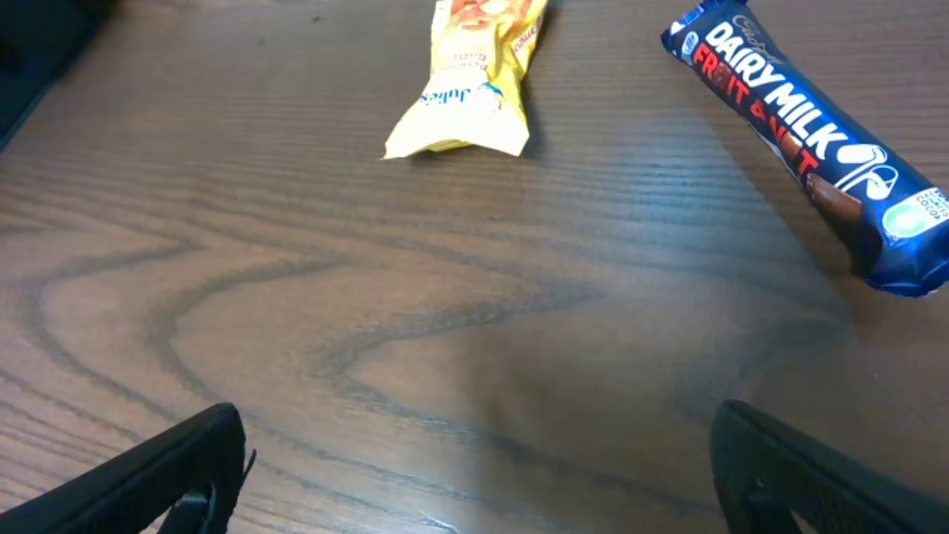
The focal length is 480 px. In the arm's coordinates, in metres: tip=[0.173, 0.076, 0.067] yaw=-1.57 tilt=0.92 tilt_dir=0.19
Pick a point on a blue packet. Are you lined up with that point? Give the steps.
Blue packet: pixel (875, 195)
Going straight down, the gripper lands at: (525, 470)
Error right in the image: about 0.117 m
Error up in the image: about 0.077 m
Image right, in the arm's axes = (cos(yaw), sin(yaw)) = (cos(-1.57), sin(-1.57)) = (0.001, -1.000)
Image up, in the arm's axes = (-sin(yaw), cos(yaw)) = (1.000, 0.001)
Move = error right * image right + error up * image up = 0.117 * (0.001, -1.000) + 0.077 * (1.000, 0.001) = (0.077, -0.117) m
New position = tip + move = (0.173, 0.076) + (0.077, -0.117) = (0.250, -0.041) m
Distance to move = sqrt(0.077^2 + (-0.117)^2) = 0.140 m
Lined up (within 0.02 m)? 0.140 >= 0.02, so no
